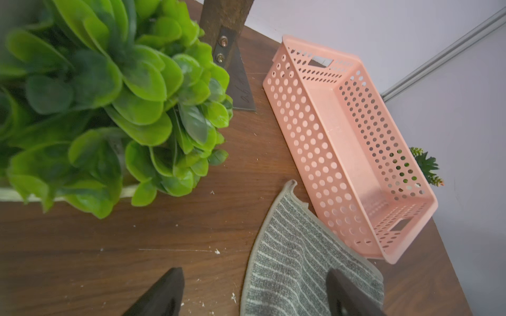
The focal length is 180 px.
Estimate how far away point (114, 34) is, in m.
0.076
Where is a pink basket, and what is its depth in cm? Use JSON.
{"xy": [371, 194], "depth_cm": 38.1}
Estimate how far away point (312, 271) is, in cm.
25.2
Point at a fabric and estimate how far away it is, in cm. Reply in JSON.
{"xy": [296, 252], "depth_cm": 24.9}
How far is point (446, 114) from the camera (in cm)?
57.4
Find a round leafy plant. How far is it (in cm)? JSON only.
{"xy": [115, 101], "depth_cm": 7.8}
